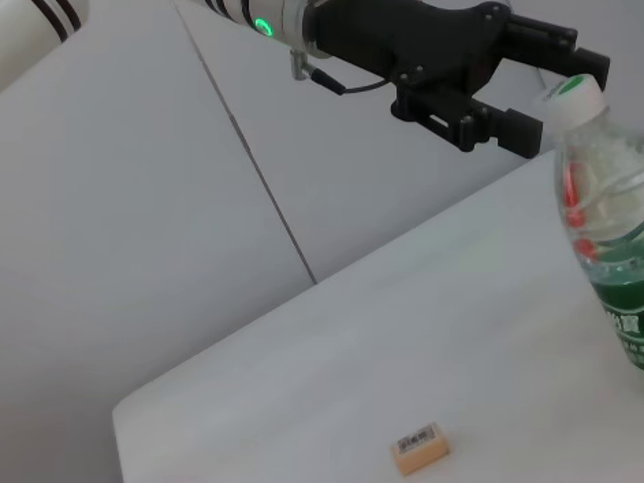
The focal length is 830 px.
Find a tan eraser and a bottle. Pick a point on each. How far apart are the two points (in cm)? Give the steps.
Tan eraser: pixel (424, 446), depth ≈ 48.6 cm
Bottle: pixel (633, 231), depth ≈ 41.5 cm
Difference across the image ≈ 16.3 cm
Depth difference = 48.6 − 41.5 = 7.1 cm
Straight-line distance = √(difference across the image² + depth difference²) = √(16.3² + 7.1²) = 17.8 cm
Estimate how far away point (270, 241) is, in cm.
93.3
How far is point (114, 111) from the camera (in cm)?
87.1
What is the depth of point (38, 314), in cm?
84.7
